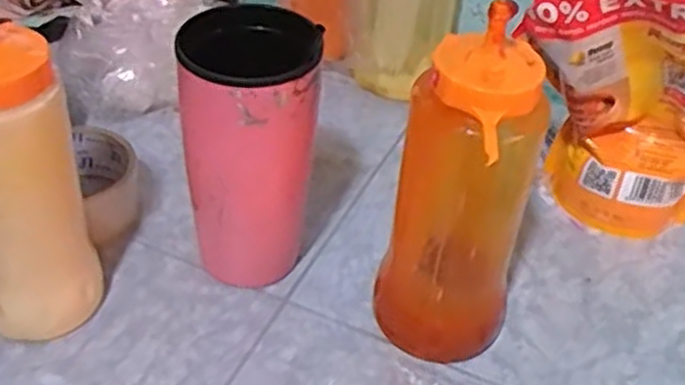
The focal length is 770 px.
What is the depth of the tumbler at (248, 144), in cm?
50.3
